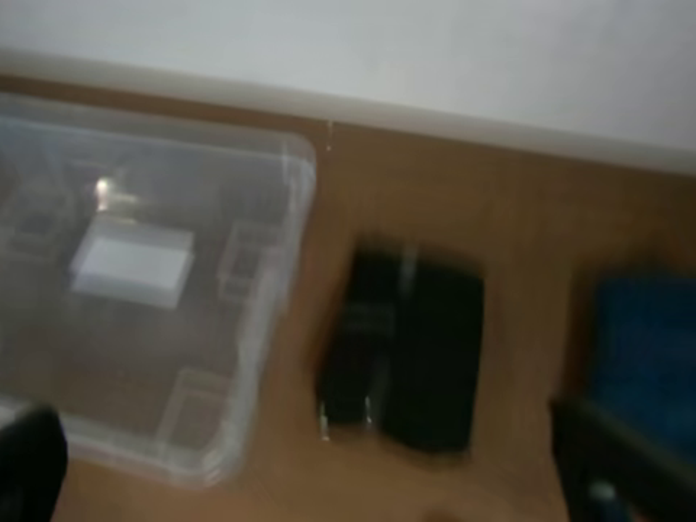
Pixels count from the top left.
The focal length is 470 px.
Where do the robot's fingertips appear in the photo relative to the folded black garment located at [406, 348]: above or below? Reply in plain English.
In the photo, the robot's fingertips are below the folded black garment located at [406, 348].
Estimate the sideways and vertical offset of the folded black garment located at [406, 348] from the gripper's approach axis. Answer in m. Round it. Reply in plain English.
The sideways and vertical offset from the gripper's axis to the folded black garment located at [406, 348] is 0.10 m to the right and 0.17 m down.
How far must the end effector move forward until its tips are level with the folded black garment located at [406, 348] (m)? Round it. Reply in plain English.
In the pointing direction, the distance still to close between the jaws and the folded black garment located at [406, 348] is 0.26 m.
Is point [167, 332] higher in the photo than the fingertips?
Yes.
